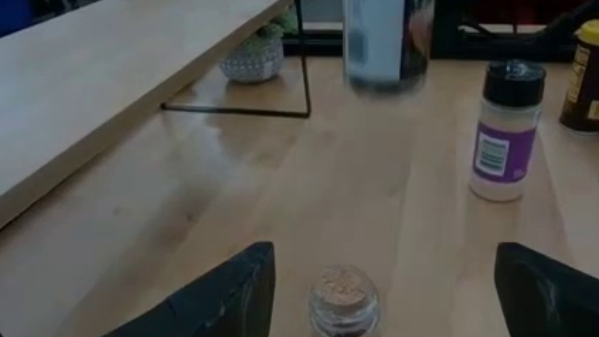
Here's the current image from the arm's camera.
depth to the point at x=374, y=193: 41 cm.
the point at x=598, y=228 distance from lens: 34 cm.
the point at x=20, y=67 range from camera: 33 cm.
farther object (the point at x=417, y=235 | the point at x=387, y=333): The point at x=417, y=235.
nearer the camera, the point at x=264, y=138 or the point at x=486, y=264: The point at x=486, y=264.
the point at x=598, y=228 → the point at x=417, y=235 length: 14 cm.
